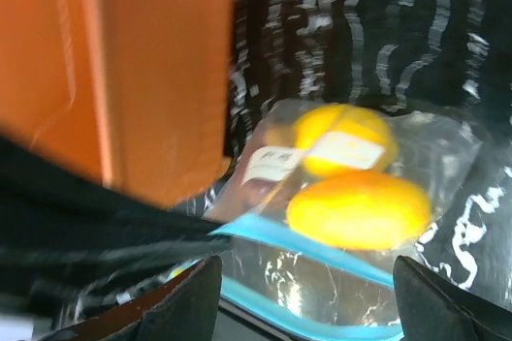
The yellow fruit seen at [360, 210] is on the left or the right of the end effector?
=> right
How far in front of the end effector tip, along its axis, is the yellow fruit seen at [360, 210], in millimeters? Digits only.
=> 75
